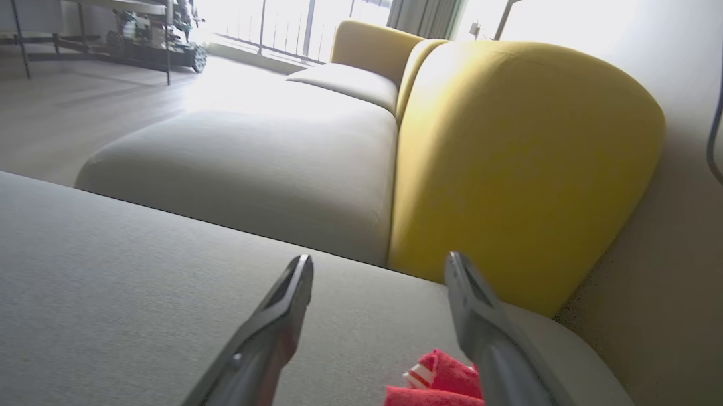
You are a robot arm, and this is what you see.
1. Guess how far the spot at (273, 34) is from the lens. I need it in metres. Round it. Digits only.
3.75
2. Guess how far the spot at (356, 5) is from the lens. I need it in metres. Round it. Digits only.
3.56
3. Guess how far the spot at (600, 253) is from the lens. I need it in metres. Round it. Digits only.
0.48
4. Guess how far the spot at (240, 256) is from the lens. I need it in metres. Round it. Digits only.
0.38
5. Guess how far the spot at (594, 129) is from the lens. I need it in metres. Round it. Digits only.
0.42
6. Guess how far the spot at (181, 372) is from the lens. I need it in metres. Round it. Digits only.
0.24
